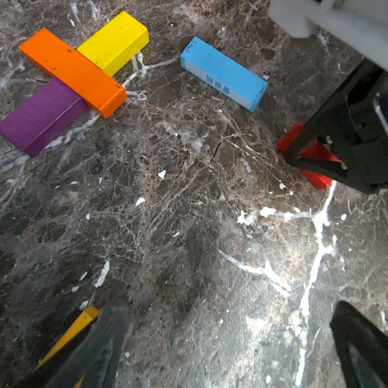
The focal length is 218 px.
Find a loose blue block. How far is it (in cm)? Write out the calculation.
Location: (224, 73)
Endpoints: (184, 49), (261, 98)
Apparent size = sqrt((261 - 184)^2 + (98 - 49)^2) = 91 px
True size: about 8.7 cm
Distance from the camera = focal length * true size / apparent size = 218 * 8.7 / 91 = 20.8 cm
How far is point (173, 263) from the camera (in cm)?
17.6
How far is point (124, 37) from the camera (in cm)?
20.3
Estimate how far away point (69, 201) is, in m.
0.17
